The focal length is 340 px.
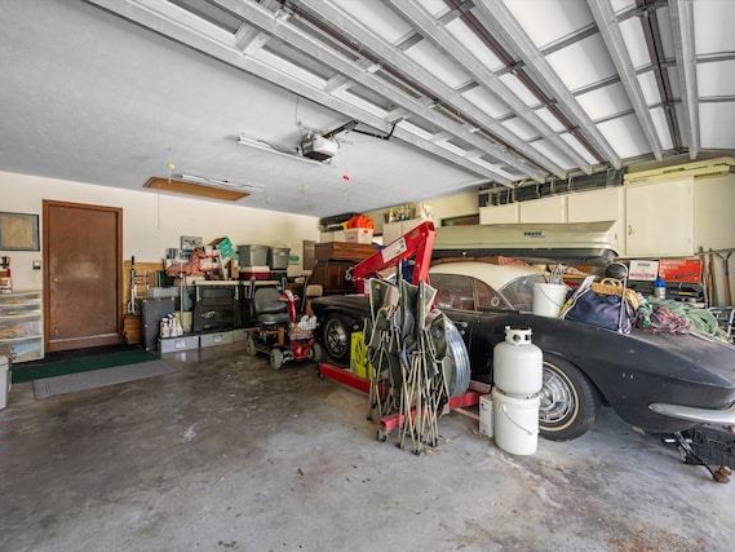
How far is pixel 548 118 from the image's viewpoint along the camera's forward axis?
3.16 m

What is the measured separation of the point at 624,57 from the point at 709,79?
900 millimetres

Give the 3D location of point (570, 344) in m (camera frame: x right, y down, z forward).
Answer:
(1.49, 0.50, 2.42)

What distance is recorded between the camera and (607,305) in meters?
2.42

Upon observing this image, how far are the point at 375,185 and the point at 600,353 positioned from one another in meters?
4.25

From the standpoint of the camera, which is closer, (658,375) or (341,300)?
(658,375)

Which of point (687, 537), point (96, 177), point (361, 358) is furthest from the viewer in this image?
point (96, 177)

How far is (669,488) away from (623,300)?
1.18 metres

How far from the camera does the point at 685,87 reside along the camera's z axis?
7.86ft

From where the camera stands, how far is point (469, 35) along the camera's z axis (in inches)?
80.5

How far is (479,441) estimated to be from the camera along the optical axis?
2593mm

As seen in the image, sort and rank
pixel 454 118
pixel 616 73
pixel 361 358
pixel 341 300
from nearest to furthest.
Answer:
1. pixel 616 73
2. pixel 454 118
3. pixel 361 358
4. pixel 341 300

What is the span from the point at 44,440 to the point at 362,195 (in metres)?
5.23

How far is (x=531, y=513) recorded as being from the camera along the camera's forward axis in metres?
1.81

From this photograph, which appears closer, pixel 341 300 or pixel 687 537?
pixel 687 537

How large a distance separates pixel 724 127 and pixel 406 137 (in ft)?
9.86

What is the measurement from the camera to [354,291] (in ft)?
20.8

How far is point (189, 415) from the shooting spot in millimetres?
3133

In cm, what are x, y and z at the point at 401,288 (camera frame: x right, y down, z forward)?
(27, 10, 265)

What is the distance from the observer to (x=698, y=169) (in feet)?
12.8

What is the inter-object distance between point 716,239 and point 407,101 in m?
4.12

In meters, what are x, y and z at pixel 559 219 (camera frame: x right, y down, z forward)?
(2.88, -0.85, 4.94)

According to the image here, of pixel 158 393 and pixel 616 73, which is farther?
pixel 158 393
